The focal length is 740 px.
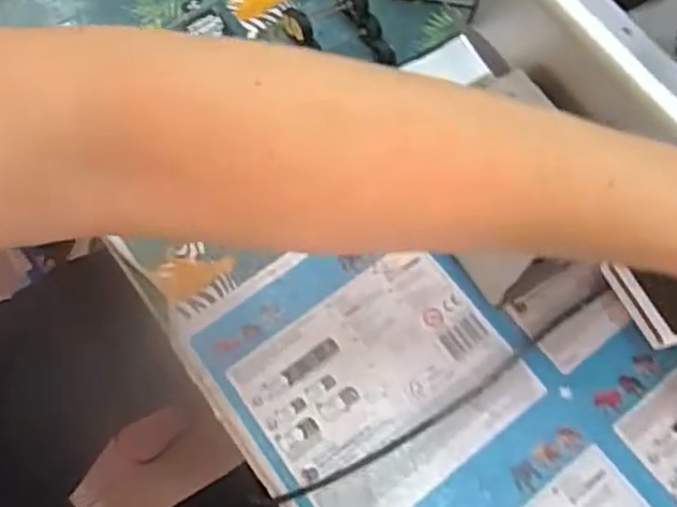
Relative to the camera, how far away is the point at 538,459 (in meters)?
0.404

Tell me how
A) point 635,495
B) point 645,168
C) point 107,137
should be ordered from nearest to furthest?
point 107,137
point 645,168
point 635,495

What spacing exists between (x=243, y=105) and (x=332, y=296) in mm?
209

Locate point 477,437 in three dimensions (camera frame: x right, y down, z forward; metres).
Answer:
(0.070, 0.092, 0.406)

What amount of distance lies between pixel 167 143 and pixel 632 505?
30.4 centimetres

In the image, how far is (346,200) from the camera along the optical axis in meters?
0.253

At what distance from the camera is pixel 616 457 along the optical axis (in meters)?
0.406

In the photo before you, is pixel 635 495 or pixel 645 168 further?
pixel 635 495

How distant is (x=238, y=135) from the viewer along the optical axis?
23.2 centimetres

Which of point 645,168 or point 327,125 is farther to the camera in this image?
point 645,168

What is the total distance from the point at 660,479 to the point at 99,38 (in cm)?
34.4

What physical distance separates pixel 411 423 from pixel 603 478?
0.098 meters

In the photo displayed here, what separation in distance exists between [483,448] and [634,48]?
21.2 cm

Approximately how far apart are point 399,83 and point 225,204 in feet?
0.245

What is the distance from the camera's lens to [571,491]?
1.310 feet

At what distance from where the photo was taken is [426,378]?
415 mm

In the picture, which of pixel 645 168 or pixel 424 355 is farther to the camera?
pixel 424 355

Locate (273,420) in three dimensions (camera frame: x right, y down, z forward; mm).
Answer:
(-35, 84, 400)

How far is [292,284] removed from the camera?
0.427 meters

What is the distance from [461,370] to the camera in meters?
0.417

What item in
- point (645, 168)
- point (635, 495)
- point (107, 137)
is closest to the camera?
point (107, 137)

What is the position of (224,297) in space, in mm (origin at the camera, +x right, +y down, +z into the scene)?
(-65, 23, 424)

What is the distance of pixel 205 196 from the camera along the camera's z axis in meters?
0.246
